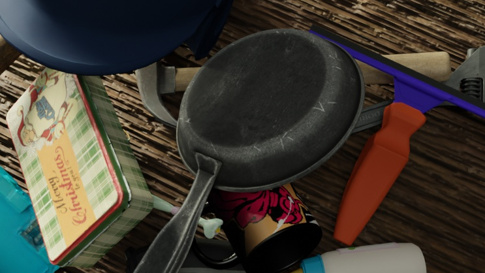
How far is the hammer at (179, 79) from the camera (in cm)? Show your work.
Edge pixels: (136, 85), (451, 73)
True span parallel to the image plane ≈ 34.1 cm
Span in pixels = sqrt((451 - 136)^2 + (85 - 73)^2) = 315 px
Focal length ≈ 600 px
Distance = focal length * true span / span in pixels = 600 * 34.1 / 315 = 65.0 cm
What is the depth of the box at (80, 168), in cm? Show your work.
Edge pixels: (46, 68), (103, 256)
True span parallel to the image plane ≈ 19.5 cm
Span in pixels = sqrt((103 - 46)^2 + (256 - 68)^2) = 196 px
Distance = focal length * true span / span in pixels = 600 * 19.5 / 196 = 59.7 cm
